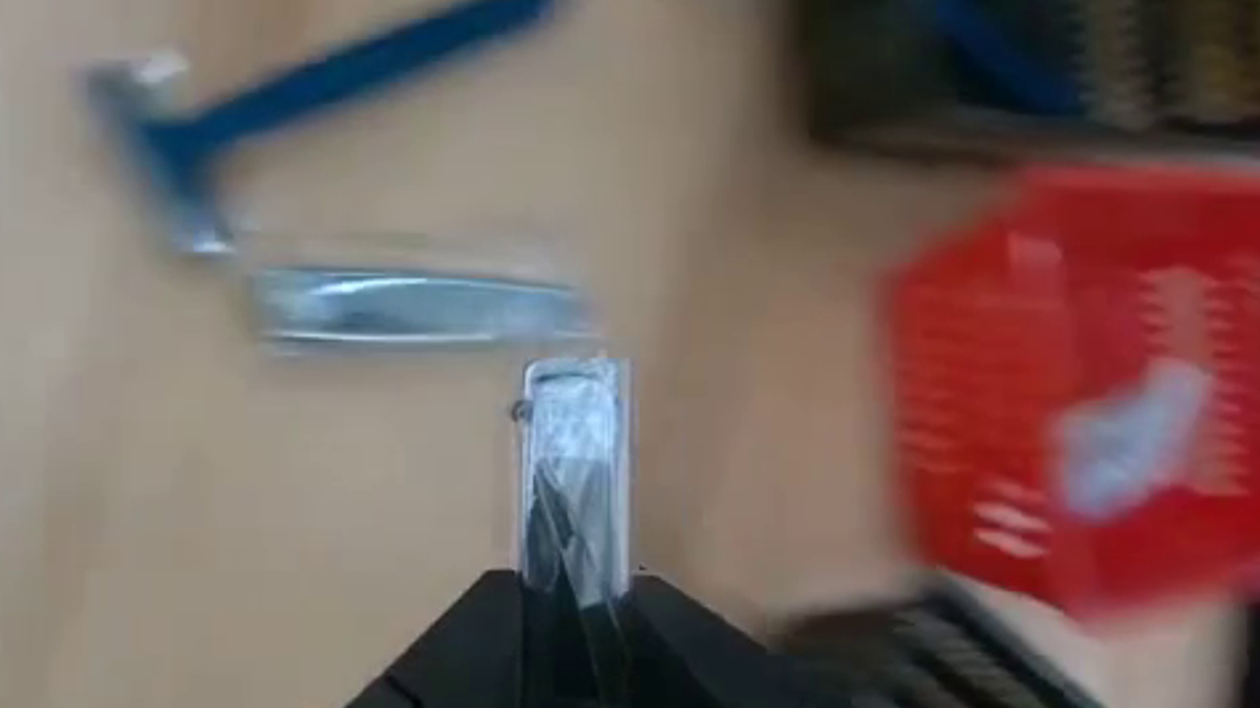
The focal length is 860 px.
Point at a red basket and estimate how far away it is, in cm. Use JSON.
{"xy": [1123, 330], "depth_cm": 29.0}
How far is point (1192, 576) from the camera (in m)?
0.214
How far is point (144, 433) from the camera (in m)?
0.171
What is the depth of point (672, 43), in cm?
22.7
